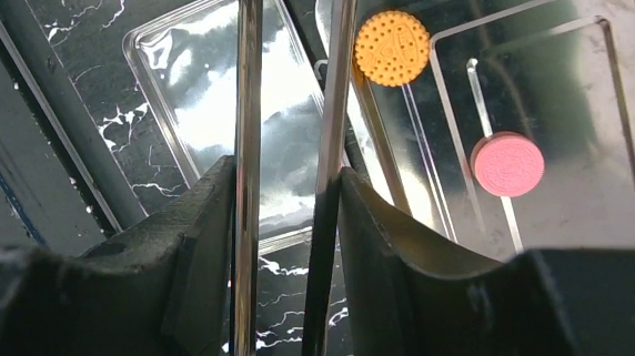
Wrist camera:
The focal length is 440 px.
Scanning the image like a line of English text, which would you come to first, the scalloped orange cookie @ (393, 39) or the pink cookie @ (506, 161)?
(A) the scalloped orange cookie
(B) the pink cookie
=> A
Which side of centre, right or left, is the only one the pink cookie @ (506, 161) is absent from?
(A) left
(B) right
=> A
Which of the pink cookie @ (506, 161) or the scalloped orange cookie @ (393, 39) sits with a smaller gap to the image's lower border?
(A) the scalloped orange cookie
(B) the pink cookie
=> B
